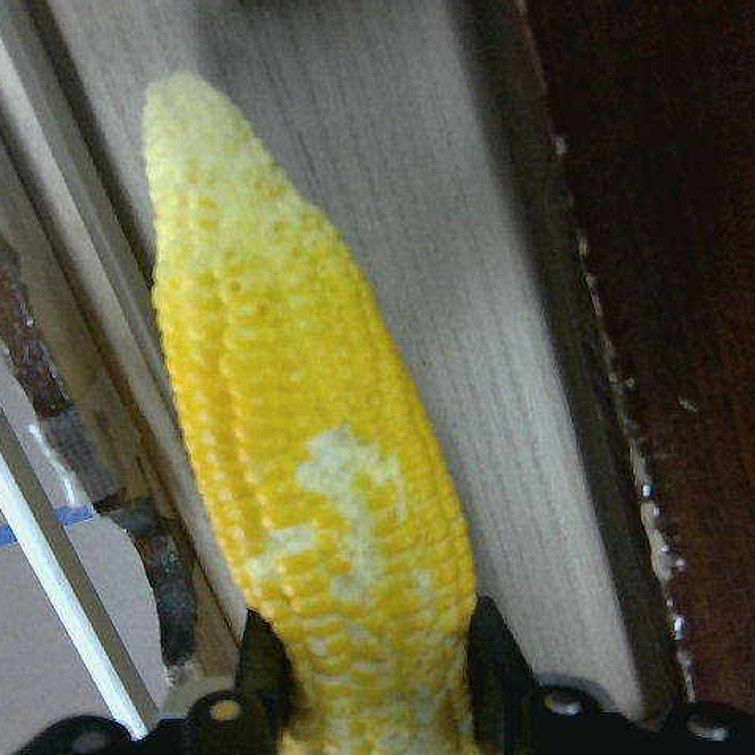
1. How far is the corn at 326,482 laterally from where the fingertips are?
Looks like 0.01 meters to the left.
